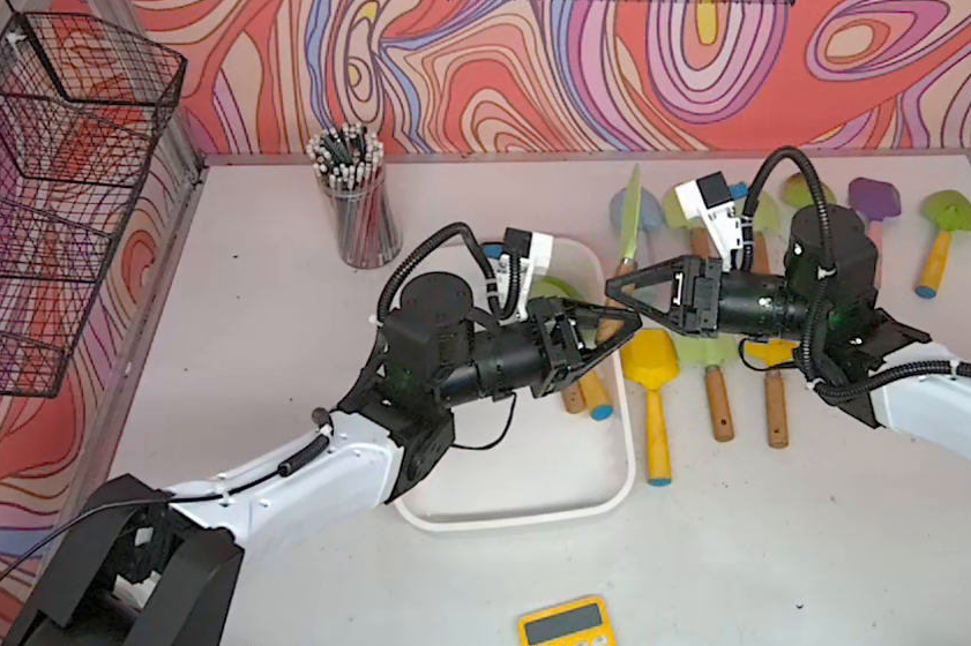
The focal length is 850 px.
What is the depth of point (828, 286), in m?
0.656
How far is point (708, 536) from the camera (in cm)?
88.7
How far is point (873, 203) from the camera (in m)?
1.171
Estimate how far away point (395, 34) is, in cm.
110.8
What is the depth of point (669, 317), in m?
0.722
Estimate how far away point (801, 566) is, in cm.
86.8
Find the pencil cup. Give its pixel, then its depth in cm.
(348, 157), 97.2 cm
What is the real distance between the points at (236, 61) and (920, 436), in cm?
94.9
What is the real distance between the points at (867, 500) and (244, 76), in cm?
94.3
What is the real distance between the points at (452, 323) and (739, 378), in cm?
47.4
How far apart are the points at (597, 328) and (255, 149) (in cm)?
72.9
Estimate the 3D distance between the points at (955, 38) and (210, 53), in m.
0.987
